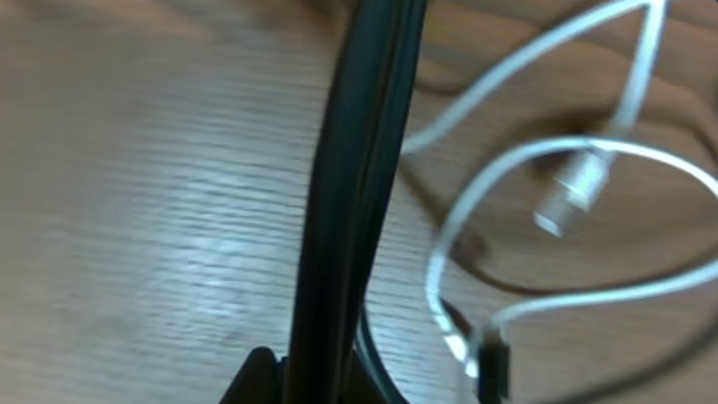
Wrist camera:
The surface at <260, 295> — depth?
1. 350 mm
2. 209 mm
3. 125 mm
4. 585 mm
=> 2
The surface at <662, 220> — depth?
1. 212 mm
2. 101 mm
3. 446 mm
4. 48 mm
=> 1
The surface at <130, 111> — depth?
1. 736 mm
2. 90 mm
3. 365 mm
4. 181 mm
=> 4
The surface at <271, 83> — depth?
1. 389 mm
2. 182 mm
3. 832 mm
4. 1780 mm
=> 2
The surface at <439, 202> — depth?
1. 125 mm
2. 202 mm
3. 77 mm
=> 2
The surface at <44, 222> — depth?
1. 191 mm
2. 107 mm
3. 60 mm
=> 1
